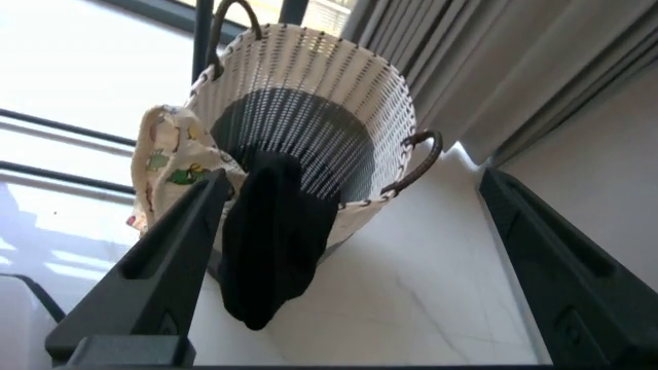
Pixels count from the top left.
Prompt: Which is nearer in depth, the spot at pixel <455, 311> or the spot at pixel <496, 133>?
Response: The spot at pixel <455, 311>.

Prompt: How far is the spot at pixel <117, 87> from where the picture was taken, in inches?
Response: 31.9 in.

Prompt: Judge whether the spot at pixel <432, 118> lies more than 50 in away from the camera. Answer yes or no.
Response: No.

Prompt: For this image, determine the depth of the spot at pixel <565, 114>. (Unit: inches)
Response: 38.4 in.

